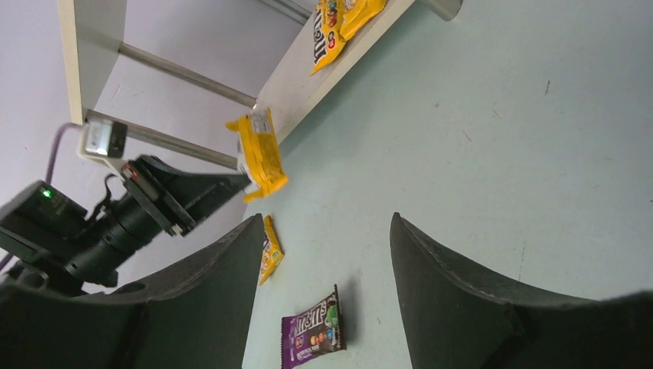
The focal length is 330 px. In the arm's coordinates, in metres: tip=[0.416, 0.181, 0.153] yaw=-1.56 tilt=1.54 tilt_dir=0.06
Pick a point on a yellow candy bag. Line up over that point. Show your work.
Yellow candy bag: at (323, 48)
Going straight down, the gripper lands at: (511, 279)
Offset right in the picture ≈ -0.084 m
Offset up in the picture ≈ 0.289 m
Picture right, in the arm's axes = (cos(yaw), sin(yaw)) = (cos(-1.56), sin(-1.56)) = (0.011, -1.000)
Picture up, in the arm's axes = (-sin(yaw), cos(yaw)) = (1.000, 0.011)
Move = offset right × picture right + offset up × picture up = -0.084 × (0.011, -1.000) + 0.289 × (1.000, 0.011) = (0.288, 0.087) m
Goal = tip + move = (0.416, 0.181) + (0.288, 0.087) = (0.704, 0.268) m
Length of the move = √(0.288² + 0.087²) = 0.301 m
Lined up before moving (within 0.02 m)? 0.301 ≥ 0.02, so no
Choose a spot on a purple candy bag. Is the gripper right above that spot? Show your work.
Purple candy bag: at (311, 330)
Going straight down, the gripper lands at: (511, 279)
Offset right in the picture ≈ -0.227 m
Offset up in the picture ≈ 0.007 m, ignoring height (the point only appears below the landing spot because of the viewpoint)
Picture right, in the arm's axes = (cos(yaw), sin(yaw)) = (cos(-1.56), sin(-1.56)) = (0.011, -1.000)
Picture up, in the arm's axes = (-sin(yaw), cos(yaw)) = (1.000, 0.011)
Move = offset right × picture right + offset up × picture up = -0.227 × (0.011, -1.000) + 0.007 × (1.000, 0.011) = (0.005, 0.227) m
Goal = tip + move = (0.416, 0.181) + (0.005, 0.227) = (0.421, 0.408) m
Length of the move = √(0.005² + 0.227²) = 0.227 m
Lined up (within 0.02 m)? 0.227 ≥ 0.02, so no
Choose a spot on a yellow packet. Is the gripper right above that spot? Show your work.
Yellow packet: at (259, 155)
Going straight down, the gripper lands at: (511, 279)
Offset right in the picture ≈ -0.187 m
Offset up in the picture ≈ 0.184 m
Picture right, in the arm's axes = (cos(yaw), sin(yaw)) = (cos(-1.56), sin(-1.56)) = (0.011, -1.000)
Picture up, in the arm's axes = (-sin(yaw), cos(yaw)) = (1.000, 0.011)
Move = offset right × picture right + offset up × picture up = -0.187 × (0.011, -1.000) + 0.184 × (1.000, 0.011) = (0.182, 0.189) m
Goal = tip + move = (0.416, 0.181) + (0.182, 0.189) = (0.598, 0.370) m
Length of the move = √(0.182² + 0.189²) = 0.262 m
Lined up (within 0.02 m)? 0.262 ≥ 0.02, so no
